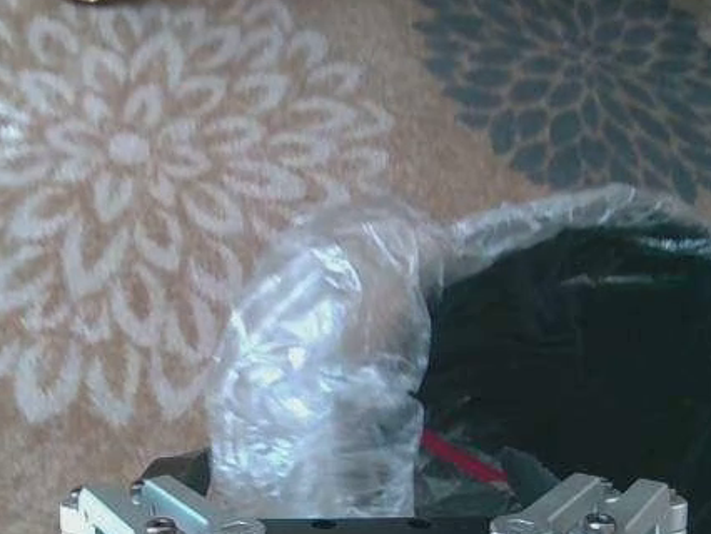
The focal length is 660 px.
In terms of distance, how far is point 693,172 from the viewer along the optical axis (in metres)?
0.673

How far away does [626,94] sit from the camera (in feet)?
2.307

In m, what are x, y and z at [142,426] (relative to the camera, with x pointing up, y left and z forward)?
(-0.104, 0.140, 0.419)

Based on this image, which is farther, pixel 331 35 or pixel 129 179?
pixel 331 35

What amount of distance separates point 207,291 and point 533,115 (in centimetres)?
36.7

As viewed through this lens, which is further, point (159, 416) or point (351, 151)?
point (351, 151)

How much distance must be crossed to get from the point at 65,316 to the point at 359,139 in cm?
28.6

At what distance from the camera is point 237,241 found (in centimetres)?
50.4

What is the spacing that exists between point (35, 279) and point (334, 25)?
1.205ft

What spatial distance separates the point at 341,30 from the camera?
63.9cm

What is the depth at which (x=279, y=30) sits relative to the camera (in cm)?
61.9

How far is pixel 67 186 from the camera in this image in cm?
48.8

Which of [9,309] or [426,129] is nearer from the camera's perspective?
[9,309]

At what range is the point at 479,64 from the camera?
2.189 ft

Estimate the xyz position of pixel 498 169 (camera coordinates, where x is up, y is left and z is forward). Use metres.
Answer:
(0.087, -0.128, 0.608)

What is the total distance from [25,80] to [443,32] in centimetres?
39.1

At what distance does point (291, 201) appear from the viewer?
53.3 cm
